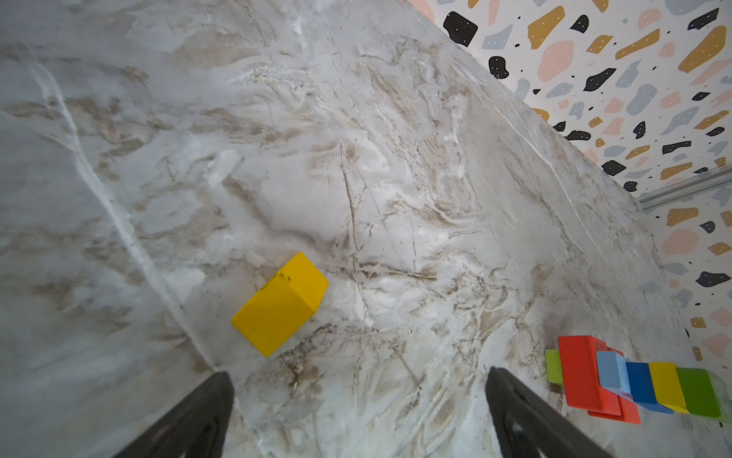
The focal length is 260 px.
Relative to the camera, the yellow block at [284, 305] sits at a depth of 14.2 cm.
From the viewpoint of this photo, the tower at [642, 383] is 21.6 cm away.
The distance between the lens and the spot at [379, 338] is 18.9 cm.
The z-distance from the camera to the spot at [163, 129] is 16.1 cm.
